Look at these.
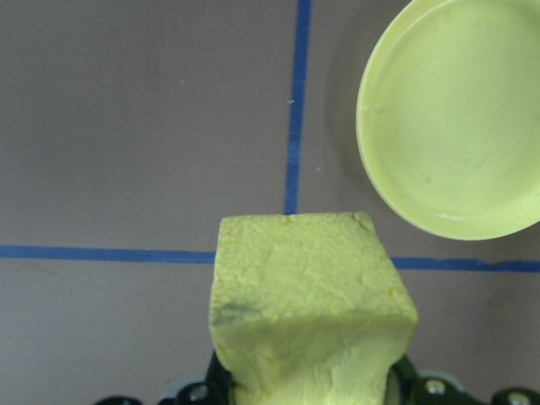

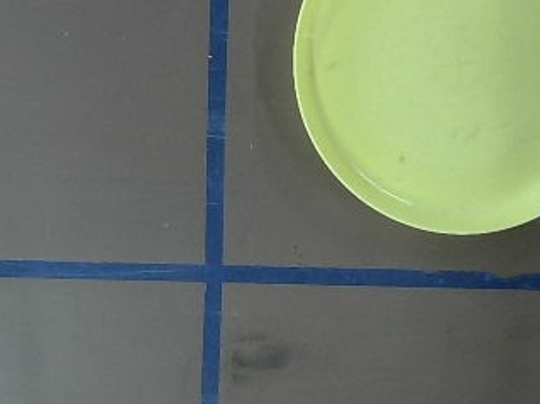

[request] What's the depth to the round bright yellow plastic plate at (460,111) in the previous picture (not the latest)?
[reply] 0.287 meters
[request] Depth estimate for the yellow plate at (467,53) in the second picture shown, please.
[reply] 0.437 meters
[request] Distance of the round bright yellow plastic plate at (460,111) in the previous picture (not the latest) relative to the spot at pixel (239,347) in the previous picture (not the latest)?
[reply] 0.248 meters
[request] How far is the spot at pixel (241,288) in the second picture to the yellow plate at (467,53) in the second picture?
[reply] 0.178 meters
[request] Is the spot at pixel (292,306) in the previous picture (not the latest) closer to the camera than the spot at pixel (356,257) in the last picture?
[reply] Yes
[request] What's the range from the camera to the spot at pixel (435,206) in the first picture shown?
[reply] 0.295 meters
